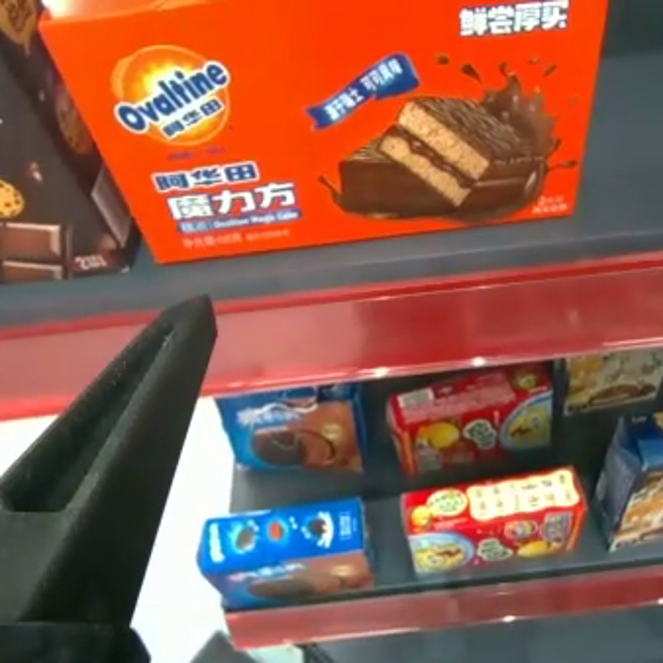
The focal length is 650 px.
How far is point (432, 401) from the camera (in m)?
0.580
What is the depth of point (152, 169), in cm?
23.4
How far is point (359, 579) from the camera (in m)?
0.558
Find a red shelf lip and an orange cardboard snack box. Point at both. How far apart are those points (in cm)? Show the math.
Red shelf lip: pixel (622, 589), depth ≈ 58.1 cm
Orange cardboard snack box: pixel (305, 120), depth ≈ 22.6 cm
Offset in the image plane ≈ 37.0 cm
Depth offset = 58.1 − 22.6 = 35.5 cm
Distance = √(offset in the image plane² + depth offset²) = √(37.0² + 35.5²) = 51.3 cm
